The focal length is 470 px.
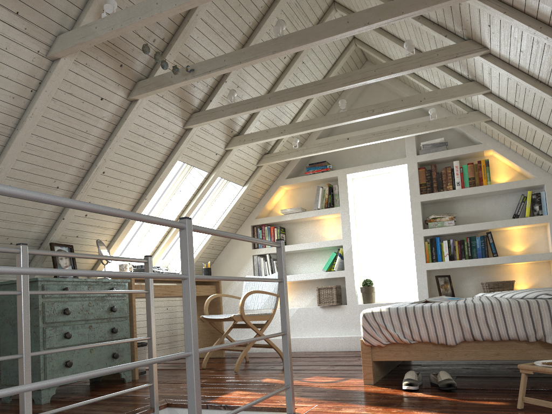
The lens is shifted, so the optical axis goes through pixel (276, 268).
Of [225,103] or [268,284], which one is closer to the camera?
[225,103]

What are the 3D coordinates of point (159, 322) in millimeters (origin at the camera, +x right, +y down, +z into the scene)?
(-1173, 543, 4766)

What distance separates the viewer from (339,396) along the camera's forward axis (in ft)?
8.32

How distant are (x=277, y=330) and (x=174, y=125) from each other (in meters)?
2.45

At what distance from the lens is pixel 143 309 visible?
15.0ft

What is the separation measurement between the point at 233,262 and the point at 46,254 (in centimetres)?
336

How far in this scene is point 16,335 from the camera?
2.96 m

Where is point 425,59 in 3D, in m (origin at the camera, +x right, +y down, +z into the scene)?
(0.89, -1.25, 2.84)

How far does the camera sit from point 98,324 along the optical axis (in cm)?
329

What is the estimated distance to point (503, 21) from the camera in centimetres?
231

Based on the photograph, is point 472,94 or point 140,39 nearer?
point 140,39

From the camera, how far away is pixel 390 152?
4.85 metres

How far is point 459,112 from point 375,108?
1127mm

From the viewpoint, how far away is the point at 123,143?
326 cm

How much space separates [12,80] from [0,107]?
16 centimetres

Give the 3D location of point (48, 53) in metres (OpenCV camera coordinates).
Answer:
(-1.18, -1.12, 2.47)

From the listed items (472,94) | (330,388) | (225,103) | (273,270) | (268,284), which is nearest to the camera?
(330,388)

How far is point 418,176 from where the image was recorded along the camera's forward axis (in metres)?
4.53

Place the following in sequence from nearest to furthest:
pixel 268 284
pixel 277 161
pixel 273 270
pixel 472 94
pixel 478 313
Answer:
pixel 478 313, pixel 472 94, pixel 268 284, pixel 277 161, pixel 273 270

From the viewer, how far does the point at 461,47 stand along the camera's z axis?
2.75 metres

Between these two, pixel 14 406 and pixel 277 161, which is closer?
pixel 14 406

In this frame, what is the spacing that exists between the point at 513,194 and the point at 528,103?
1511 millimetres

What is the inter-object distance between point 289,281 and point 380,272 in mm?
968
